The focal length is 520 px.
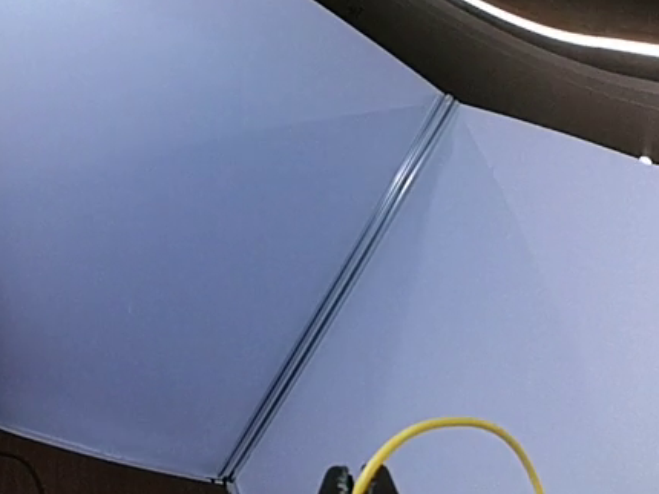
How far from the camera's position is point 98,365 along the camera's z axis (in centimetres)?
89.8

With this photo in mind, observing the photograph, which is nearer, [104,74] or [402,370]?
[104,74]

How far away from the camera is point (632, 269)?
55.3 centimetres

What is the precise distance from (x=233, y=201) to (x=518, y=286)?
0.485 metres

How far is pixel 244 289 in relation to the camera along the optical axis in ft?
3.125

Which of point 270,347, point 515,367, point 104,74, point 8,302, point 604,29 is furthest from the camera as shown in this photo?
point 604,29

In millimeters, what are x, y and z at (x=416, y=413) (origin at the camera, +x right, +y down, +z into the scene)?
(130, 254, 758)

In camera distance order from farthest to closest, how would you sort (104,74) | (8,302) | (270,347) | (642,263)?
(270,347) → (8,302) → (104,74) → (642,263)

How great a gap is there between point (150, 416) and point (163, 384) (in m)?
0.087

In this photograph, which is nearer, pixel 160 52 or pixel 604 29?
pixel 160 52

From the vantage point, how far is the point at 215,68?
0.781m

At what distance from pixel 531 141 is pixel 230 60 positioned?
0.494 metres

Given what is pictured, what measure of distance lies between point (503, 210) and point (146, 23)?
620mm

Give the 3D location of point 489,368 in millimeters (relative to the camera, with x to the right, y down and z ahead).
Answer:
(219, 170, 681)

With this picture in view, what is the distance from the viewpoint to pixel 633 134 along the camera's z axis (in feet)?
9.074

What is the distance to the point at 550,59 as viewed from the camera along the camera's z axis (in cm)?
301.3

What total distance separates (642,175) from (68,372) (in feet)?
3.263

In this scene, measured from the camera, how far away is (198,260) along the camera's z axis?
896 mm

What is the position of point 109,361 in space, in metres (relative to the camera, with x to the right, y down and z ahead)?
(-0.411, 0.217, 0.902)

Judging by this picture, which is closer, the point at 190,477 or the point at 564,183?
the point at 564,183

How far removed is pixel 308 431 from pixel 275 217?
409mm

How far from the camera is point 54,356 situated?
0.857 meters

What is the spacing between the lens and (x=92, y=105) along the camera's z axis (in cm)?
72.8
